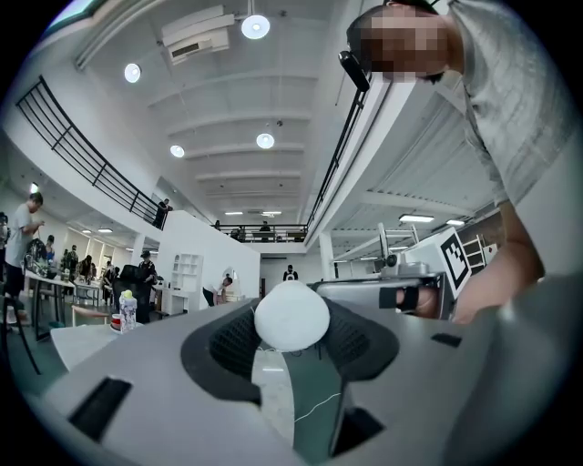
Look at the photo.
depth order the spot at pixel [170, 227] vs the spot at pixel [222, 217] - farther: The spot at pixel [222, 217]
the spot at pixel [289, 180] to the spot at pixel [186, 268] straight line: 535 cm
depth of the spot at pixel [406, 158]: 149 cm
distance to the spot at pixel [289, 180] minus distance to the spot at pixel [186, 268]: 245 cm
farther from camera (the spot at pixel [296, 333] vs the spot at pixel [258, 119]): The spot at pixel [258, 119]
the spot at pixel [258, 119] to the spot at pixel [296, 333] straight line: 518 cm
distance the spot at pixel [170, 227] to the spot at pixel [222, 217]: 355 cm
